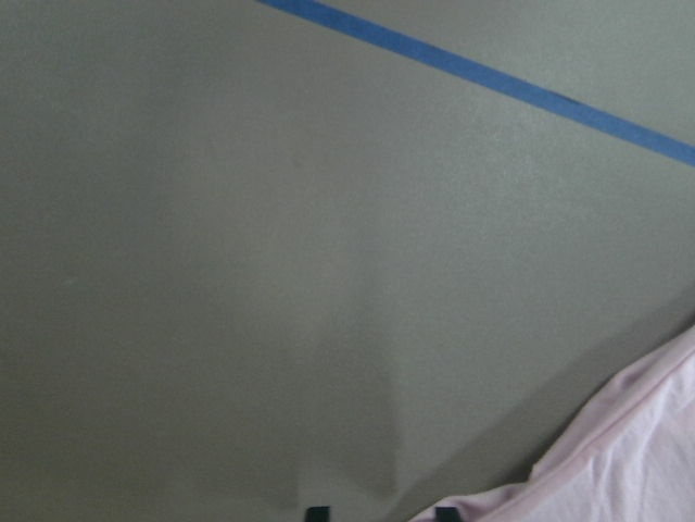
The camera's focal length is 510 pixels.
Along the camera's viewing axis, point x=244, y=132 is one hundred eighty-four millimetres out.
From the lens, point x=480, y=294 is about one hundred ninety-one millimetres away.
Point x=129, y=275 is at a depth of one hundred sixty-nine millimetres.
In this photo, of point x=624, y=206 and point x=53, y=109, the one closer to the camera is point x=53, y=109.
